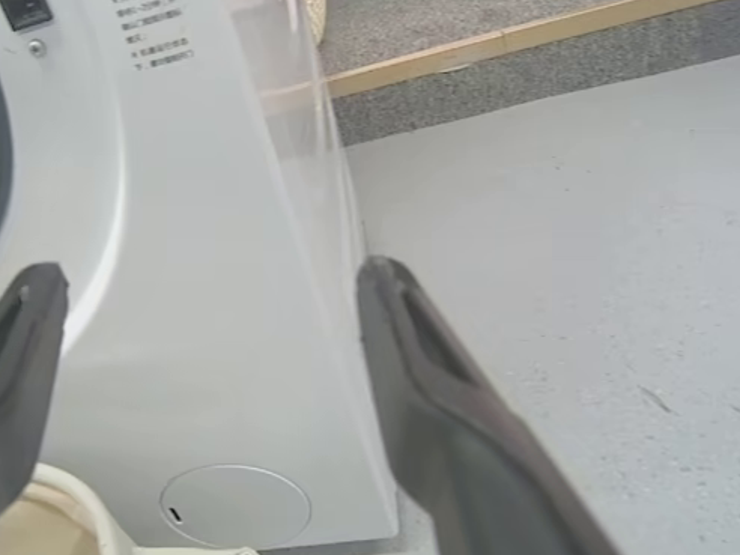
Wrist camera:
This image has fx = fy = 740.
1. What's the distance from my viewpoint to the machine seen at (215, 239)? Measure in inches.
Approx. 16.1 inches
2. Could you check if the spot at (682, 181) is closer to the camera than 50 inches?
Yes
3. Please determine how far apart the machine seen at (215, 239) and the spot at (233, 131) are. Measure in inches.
Approx. 2.8 inches
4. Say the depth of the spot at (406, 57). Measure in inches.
Approx. 40.7 inches
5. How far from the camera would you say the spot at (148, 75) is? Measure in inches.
Approx. 13.4 inches
